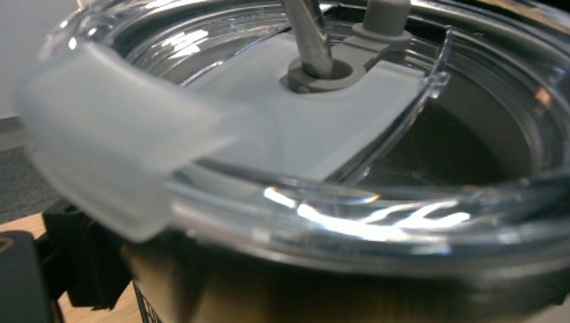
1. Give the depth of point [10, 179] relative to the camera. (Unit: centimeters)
Its depth is about 115.4 cm.
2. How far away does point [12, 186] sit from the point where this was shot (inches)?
Close to 44.4 in.
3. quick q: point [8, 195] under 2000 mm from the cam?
Yes.
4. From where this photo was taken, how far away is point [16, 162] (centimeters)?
I'd estimate 122.8 cm.
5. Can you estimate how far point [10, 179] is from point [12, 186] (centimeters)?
Close to 5.0 cm.
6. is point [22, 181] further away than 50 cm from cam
Yes.
